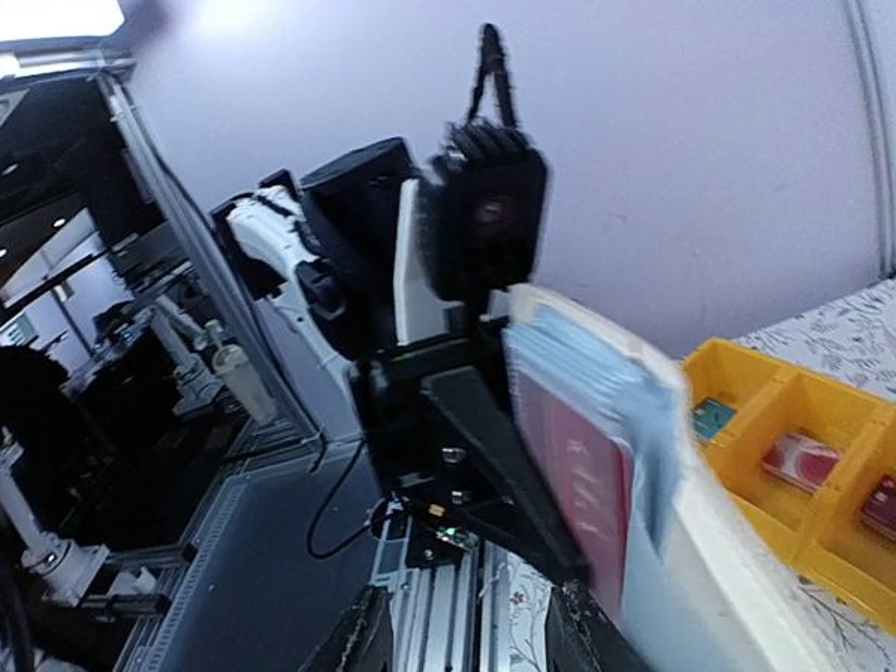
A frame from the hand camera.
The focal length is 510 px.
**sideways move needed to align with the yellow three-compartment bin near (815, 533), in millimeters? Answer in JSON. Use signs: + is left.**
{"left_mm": -285}

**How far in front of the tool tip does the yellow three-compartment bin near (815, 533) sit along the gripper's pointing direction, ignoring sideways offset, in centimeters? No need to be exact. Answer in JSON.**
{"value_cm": 16}

